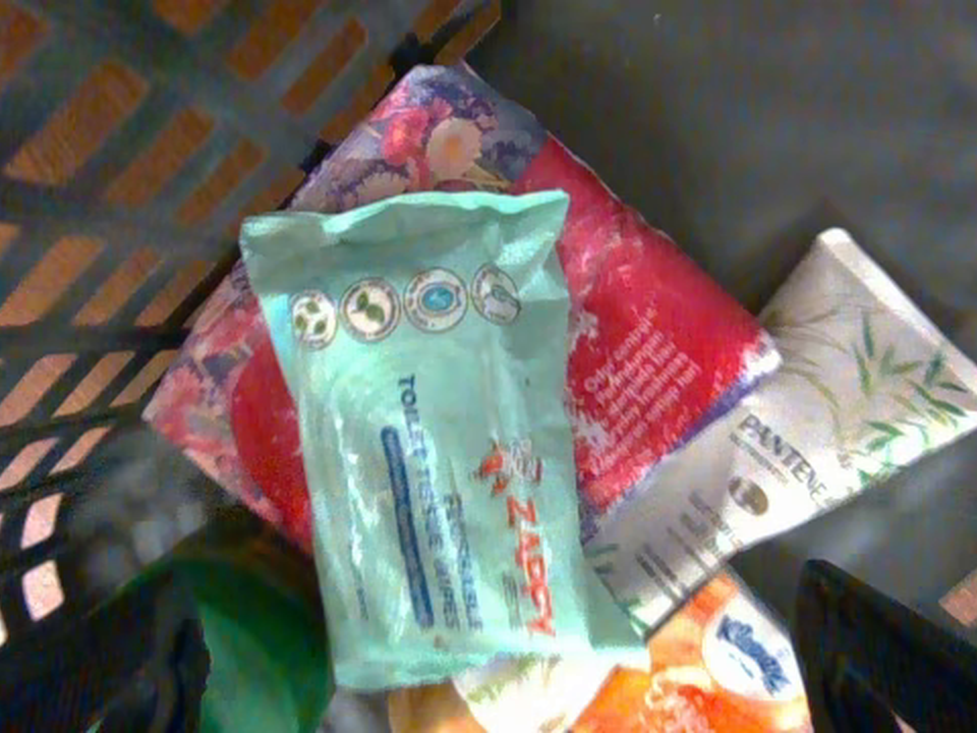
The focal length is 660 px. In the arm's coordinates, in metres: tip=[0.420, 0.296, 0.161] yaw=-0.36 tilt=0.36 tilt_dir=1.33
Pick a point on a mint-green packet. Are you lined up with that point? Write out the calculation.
Mint-green packet: pixel (410, 286)
Where the gripper would land: (507, 497)
Error right in the picture ≈ -0.022 m
Error up in the picture ≈ 0.046 m
Picture right, in the arm's axes = (cos(yaw), sin(yaw)) = (cos(-0.36), sin(-0.36)) = (0.936, -0.352)
Picture up, in the arm's axes = (-sin(yaw), cos(yaw)) = (0.352, 0.936)
Move = error right * picture right + error up * picture up = -0.022 * (0.936, -0.352) + 0.046 * (0.352, 0.936) = (-0.004, 0.051) m
New position = tip + move = (0.420, 0.296) + (-0.004, 0.051) = (0.416, 0.347) m
Length of the move = sqrt((-0.004)^2 + 0.051^2) = 0.051 m
Lined up (within 0.02 m)? 0.051 >= 0.02, so no
